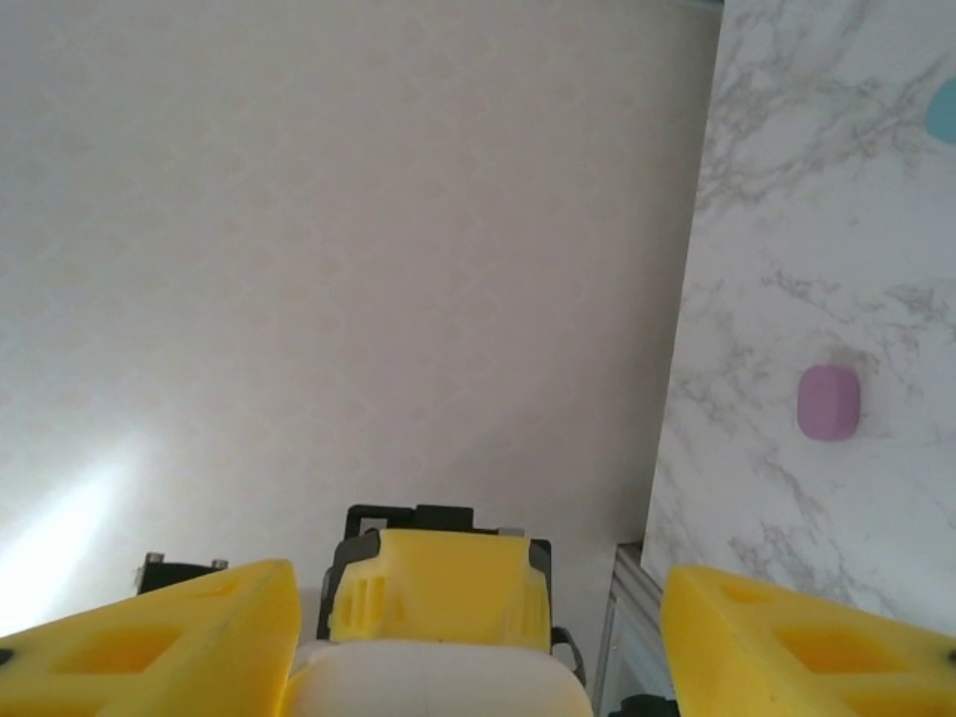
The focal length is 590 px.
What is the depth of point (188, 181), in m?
0.62
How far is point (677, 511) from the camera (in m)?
0.68
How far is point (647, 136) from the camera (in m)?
0.73
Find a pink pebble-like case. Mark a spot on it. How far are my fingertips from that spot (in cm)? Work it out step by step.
Where the fingertips would meet: pixel (480, 587), depth ~ 9.3 cm
Pink pebble-like case: pixel (828, 396), depth ~ 44.7 cm
Ahead = object depth - fingertip depth = 44.7 - 9.3 = 35.4 cm
Right of the fingertips ~ 26.7 cm
Down from the fingertips ~ -1.0 cm
Distance = sqrt(ahead**2 + right**2 + down**2) = sqrt(35.4**2 + 26.7**2 + (-1.0)**2) = 44.4 cm
